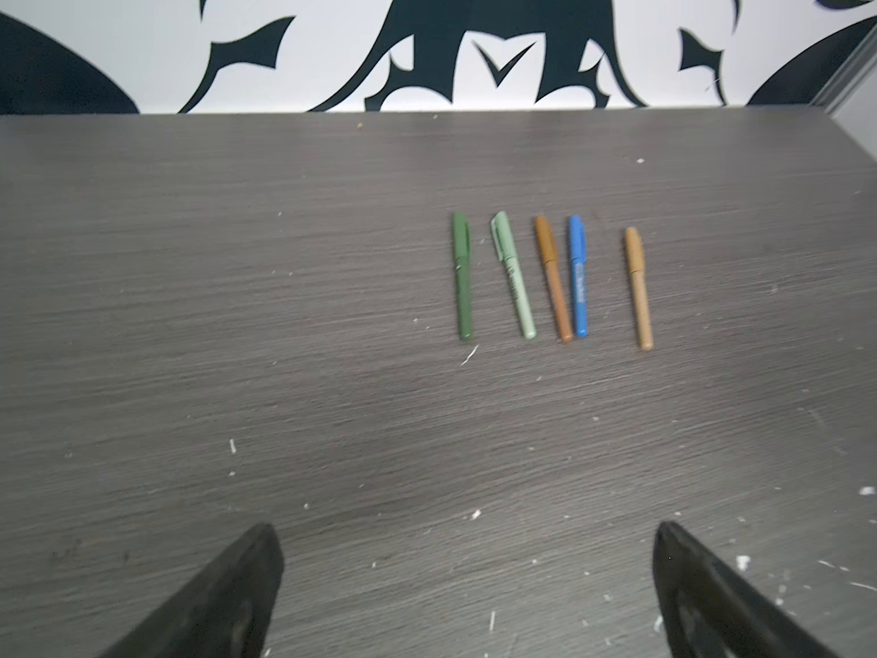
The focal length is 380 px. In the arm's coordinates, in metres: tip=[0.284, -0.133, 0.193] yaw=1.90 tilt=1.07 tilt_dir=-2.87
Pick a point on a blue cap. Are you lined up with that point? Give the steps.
Blue cap: at (575, 220)
Going straight down, the gripper lands at: (426, 588)
Gap right in the image ≈ 0.146 m
Gap up in the image ≈ 0.309 m
Image right, in the arm's axes = (cos(yaw), sin(yaw)) = (cos(1.90), sin(1.90)) = (-0.323, 0.946)
Image up, in the arm's axes = (-sin(yaw), cos(yaw)) = (-0.946, -0.323)
Move = gap right × image right + gap up × image up = 0.146 × (-0.323, 0.946) + 0.309 × (-0.946, -0.323) = (-0.339, 0.038) m
New position = tip + move = (0.284, -0.133) + (-0.339, 0.038) = (-0.055, -0.095) m
Distance to move = √((-0.339)² + 0.038²) = 0.341 m
Lined up (within 0.02 m)? 0.341 ≥ 0.02, so no
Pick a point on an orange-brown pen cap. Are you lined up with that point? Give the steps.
Orange-brown pen cap: at (548, 251)
Going straight down, the gripper lands at: (426, 588)
Gap right in the image ≈ 0.110 m
Gap up in the image ≈ 0.264 m
Image right, in the arm's axes = (cos(yaw), sin(yaw)) = (cos(1.90), sin(1.90)) = (-0.323, 0.946)
Image up, in the arm's axes = (-sin(yaw), cos(yaw)) = (-0.946, -0.323)
Move = gap right × image right + gap up × image up = 0.110 × (-0.323, 0.946) + 0.264 × (-0.946, -0.323) = (-0.285, 0.019) m
New position = tip + move = (0.284, -0.133) + (-0.285, 0.019) = (-0.001, -0.114) m
Distance to move = √((-0.285)² + 0.019²) = 0.286 m
Lined up (within 0.02 m)? 0.286 ≥ 0.02, so no
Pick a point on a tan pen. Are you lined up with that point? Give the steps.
Tan pen: at (636, 261)
Going straight down, the gripper lands at: (426, 588)
Gap right in the image ≈ 0.202 m
Gap up in the image ≈ 0.262 m
Image right, in the arm's axes = (cos(yaw), sin(yaw)) = (cos(1.90), sin(1.90)) = (-0.323, 0.946)
Image up, in the arm's axes = (-sin(yaw), cos(yaw)) = (-0.946, -0.323)
Move = gap right × image right + gap up × image up = 0.202 × (-0.323, 0.946) + 0.262 × (-0.946, -0.323) = (-0.313, 0.106) m
New position = tip + move = (0.284, -0.133) + (-0.313, 0.106) = (-0.029, -0.027) m
Distance to move = √((-0.313)² + 0.106²) = 0.330 m
Lined up (within 0.02 m)? 0.330 ≥ 0.02, so no
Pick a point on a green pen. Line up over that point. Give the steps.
Green pen: at (502, 232)
Going straight down, the gripper lands at: (426, 588)
Gap right in the image ≈ 0.064 m
Gap up in the image ≈ 0.284 m
Image right, in the arm's axes = (cos(yaw), sin(yaw)) = (cos(1.90), sin(1.90)) = (-0.323, 0.946)
Image up, in the arm's axes = (-sin(yaw), cos(yaw)) = (-0.946, -0.323)
Move = gap right × image right + gap up × image up = 0.064 × (-0.323, 0.946) + 0.284 × (-0.946, -0.323) = (-0.289, -0.031) m
New position = tip + move = (0.284, -0.133) + (-0.289, -0.031) = (-0.005, -0.164) m
Distance to move = √((-0.289)² + (-0.031)²) = 0.291 m
Lined up already (within 0.02 m)? 0.291 ≥ 0.02, so no
